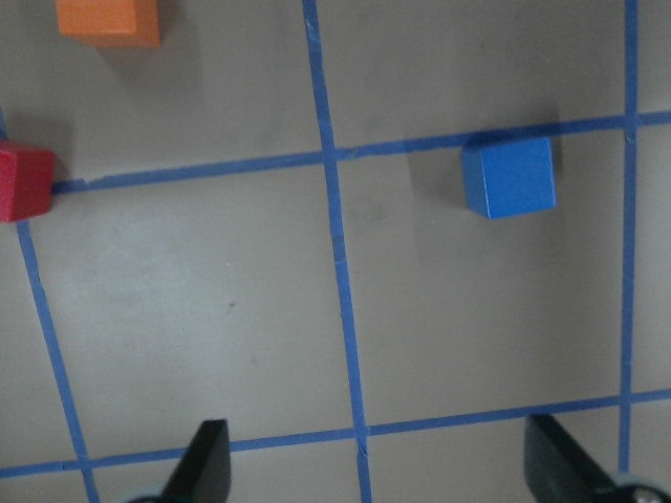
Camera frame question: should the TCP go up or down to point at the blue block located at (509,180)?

Up

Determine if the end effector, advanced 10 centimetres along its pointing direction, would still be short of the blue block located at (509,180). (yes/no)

Yes

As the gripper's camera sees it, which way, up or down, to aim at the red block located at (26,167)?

Up

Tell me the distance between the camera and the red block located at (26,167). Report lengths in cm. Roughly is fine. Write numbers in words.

Thirty-four centimetres

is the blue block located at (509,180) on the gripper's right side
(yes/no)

Yes

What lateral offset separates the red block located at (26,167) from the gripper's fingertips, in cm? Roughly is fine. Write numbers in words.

Left by twenty-three centimetres

